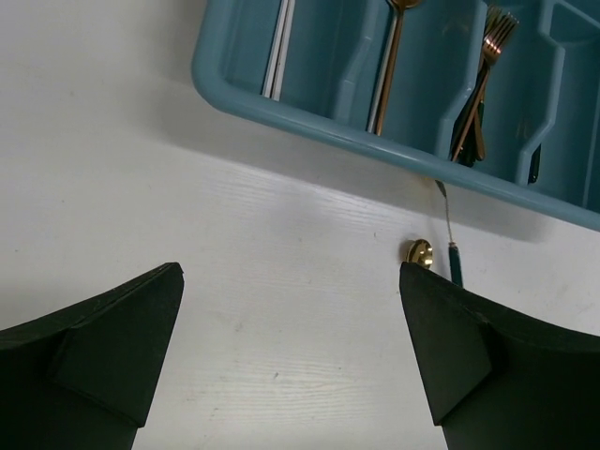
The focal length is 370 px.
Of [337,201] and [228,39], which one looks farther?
[337,201]

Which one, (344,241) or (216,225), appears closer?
(216,225)

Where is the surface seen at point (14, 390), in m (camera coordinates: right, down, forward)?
(-0.051, 0.028, 0.065)

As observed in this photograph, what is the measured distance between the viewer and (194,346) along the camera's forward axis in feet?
1.127

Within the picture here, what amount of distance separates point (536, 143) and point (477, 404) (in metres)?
0.426

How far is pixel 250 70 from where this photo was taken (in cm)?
35.5

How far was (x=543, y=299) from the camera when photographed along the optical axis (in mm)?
507

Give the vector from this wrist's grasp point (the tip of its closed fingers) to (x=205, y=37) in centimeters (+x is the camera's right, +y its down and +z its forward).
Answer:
(-6.3, -15.3, 11.0)

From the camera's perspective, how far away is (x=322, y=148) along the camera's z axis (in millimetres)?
390

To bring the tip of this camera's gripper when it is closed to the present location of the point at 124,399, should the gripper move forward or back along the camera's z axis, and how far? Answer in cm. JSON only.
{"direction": "back", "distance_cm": 4.7}

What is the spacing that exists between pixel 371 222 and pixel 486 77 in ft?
0.757

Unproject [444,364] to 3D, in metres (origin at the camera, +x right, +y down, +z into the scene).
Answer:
(0.040, 0.038, 0.104)

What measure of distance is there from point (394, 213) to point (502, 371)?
35.6 cm

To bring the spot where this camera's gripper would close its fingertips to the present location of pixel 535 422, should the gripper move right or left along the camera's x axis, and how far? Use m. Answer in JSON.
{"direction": "right", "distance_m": 0.049}

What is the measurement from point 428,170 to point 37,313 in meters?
0.355

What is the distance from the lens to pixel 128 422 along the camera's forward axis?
4.15 inches

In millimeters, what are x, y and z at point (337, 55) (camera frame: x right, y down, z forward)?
(33, -167, 349)

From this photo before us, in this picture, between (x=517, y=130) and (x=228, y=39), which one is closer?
(x=228, y=39)

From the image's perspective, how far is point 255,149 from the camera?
0.364 metres

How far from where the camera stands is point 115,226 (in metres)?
0.320

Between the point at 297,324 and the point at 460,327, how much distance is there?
0.299 metres

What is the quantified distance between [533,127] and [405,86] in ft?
0.504

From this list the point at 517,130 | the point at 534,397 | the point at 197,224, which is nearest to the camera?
the point at 534,397

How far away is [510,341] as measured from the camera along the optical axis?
7.1cm

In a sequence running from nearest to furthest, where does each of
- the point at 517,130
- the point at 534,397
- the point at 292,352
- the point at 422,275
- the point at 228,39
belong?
the point at 534,397
the point at 422,275
the point at 228,39
the point at 292,352
the point at 517,130

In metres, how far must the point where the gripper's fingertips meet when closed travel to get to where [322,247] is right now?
0.241

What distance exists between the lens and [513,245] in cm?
48.7
